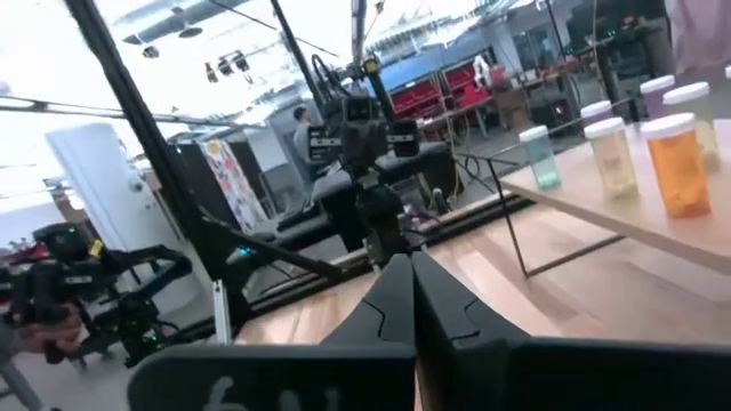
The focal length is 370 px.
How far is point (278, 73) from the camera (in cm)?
411.2
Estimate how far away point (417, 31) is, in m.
4.088
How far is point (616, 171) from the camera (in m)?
0.297
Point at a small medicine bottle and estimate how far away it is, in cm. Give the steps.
Position in the image: (668, 133)
Edges: (667, 116), (685, 217)
Apparent span = √((685 - 667)² + (217 - 116)²) = 103 px
True span ≈ 6.5 cm
Distance = focal length · true span / apparent span = 370 · 6.5 / 103 = 23.3 cm
